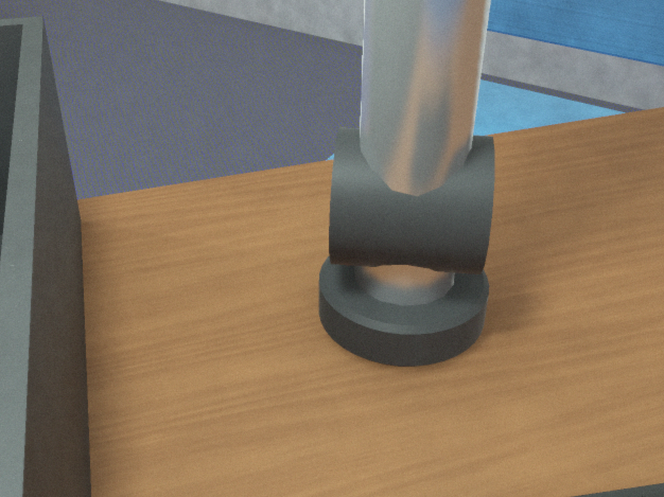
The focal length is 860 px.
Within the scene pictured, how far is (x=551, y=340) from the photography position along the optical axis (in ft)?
1.912

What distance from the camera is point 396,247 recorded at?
520 millimetres

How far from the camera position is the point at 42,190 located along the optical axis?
1.440 ft

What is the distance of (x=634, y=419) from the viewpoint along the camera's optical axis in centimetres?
52.3

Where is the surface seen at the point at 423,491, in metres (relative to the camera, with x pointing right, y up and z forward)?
(0.051, -0.135, 0.475)

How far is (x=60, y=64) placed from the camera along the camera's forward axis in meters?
2.645

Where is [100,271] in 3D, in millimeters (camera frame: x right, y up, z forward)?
(-174, -18, 639)

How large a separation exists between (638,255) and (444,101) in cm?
27.9

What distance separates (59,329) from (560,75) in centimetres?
229.4

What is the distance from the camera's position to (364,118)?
50.0 centimetres

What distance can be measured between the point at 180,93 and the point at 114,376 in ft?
6.645

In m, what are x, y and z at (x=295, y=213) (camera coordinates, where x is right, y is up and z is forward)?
(-0.030, 0.029, 0.711)

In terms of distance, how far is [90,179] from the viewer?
6.779ft

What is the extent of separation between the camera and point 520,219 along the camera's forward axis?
70.8 cm

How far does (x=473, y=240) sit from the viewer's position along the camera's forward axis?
1.672 ft
